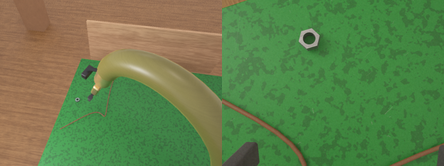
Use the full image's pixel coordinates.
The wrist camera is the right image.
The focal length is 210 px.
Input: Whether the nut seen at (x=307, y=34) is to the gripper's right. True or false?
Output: false
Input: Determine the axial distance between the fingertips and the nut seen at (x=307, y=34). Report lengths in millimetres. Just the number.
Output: 126
